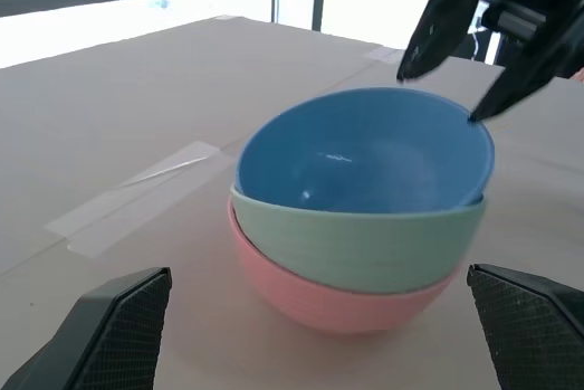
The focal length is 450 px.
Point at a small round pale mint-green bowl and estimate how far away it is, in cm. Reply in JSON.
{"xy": [364, 244], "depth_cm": 18.3}
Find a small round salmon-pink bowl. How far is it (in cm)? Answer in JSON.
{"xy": [331, 300], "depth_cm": 20.4}
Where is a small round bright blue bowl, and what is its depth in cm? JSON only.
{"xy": [364, 157], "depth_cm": 28.6}
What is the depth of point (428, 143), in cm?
26.1
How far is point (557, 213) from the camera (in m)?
0.371
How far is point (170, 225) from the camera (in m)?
0.335
